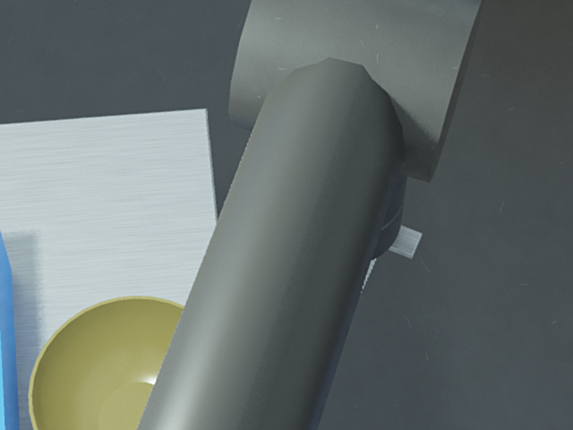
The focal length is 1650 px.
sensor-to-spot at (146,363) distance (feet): 4.8
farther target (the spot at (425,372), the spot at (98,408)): spot at (425,372)
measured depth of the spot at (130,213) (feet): 5.1
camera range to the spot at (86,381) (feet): 4.8
